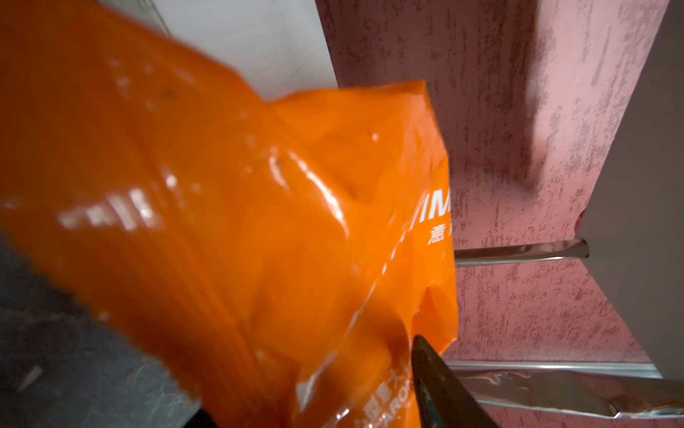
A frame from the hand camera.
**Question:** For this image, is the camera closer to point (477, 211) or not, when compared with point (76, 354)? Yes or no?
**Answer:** no

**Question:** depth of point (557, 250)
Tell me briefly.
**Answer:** Around 32 cm.

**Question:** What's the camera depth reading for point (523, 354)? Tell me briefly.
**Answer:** 74 cm or so.

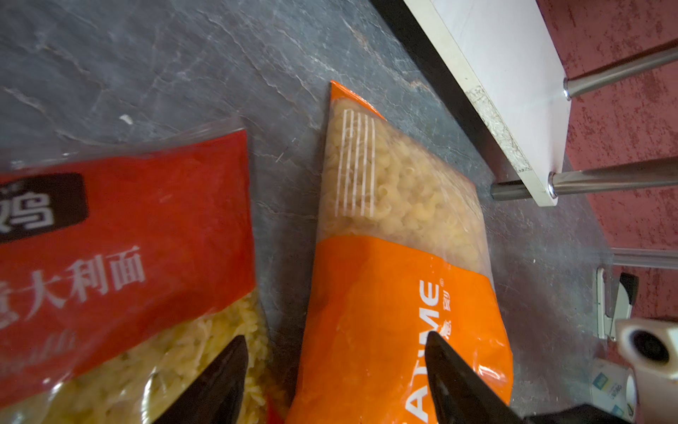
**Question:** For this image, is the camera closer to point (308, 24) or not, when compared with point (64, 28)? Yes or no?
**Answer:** no

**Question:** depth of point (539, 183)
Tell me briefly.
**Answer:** Around 27 cm.

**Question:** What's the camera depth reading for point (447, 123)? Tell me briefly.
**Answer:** 29 cm or so.

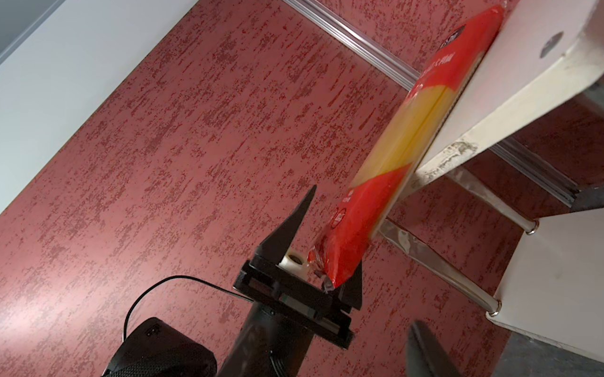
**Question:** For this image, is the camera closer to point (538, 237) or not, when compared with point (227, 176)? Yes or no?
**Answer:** yes

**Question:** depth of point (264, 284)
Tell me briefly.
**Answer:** Around 26 cm.

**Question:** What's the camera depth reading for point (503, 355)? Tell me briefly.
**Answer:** 56 cm or so.

